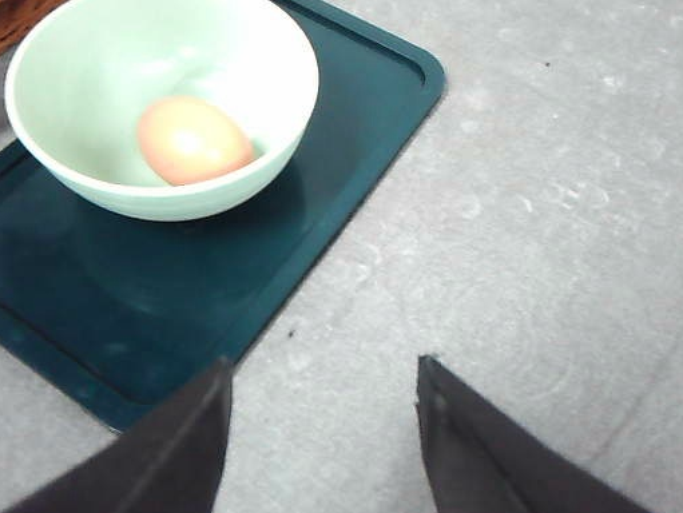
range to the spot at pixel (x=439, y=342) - 28.0cm
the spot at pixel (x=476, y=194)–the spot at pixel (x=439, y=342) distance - 8.9cm
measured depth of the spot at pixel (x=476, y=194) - 32.3cm
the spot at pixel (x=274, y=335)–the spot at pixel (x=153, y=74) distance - 15.0cm
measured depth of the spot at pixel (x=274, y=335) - 27.3cm
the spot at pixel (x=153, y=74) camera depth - 30.7cm
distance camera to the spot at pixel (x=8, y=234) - 28.0cm
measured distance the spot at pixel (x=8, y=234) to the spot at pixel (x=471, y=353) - 22.2cm
